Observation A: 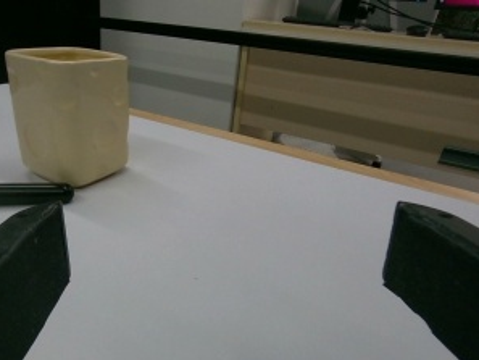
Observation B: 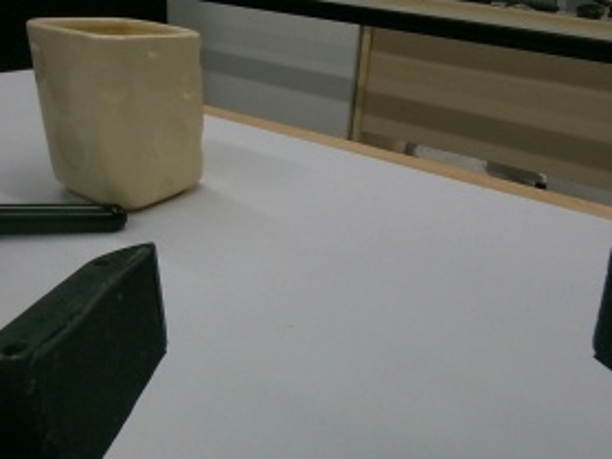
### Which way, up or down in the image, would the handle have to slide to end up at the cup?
up

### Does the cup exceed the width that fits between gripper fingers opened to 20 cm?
No.

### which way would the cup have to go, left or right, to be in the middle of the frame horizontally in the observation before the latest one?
right

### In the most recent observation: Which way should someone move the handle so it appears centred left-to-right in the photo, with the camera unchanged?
right

